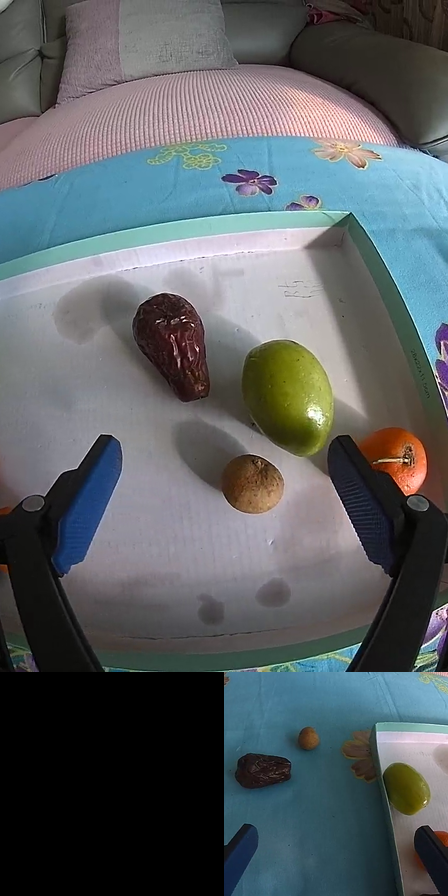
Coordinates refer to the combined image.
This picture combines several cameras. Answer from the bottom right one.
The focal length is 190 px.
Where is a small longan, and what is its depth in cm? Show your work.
Pixel: (308, 737)
Edge pixels: (308, 726), (308, 750)
Apparent span = 750 - 726 = 24 px
True span ~ 2.5 cm
Distance = focal length * true span / apparent span = 190 * 2.5 / 24 = 19.8 cm
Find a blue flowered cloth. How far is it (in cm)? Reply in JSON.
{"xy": [300, 701], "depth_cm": 24.1}
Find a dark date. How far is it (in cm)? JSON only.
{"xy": [262, 770], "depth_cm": 16.2}
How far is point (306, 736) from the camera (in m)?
0.19
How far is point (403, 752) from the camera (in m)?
0.21
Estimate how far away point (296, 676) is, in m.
0.27
